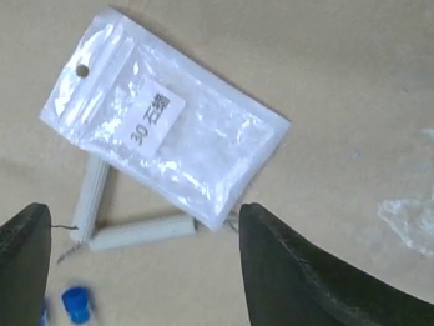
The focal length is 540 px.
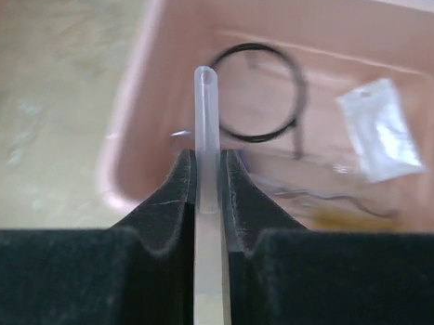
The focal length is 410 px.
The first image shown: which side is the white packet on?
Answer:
Left.
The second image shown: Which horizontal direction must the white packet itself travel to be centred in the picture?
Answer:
Left.
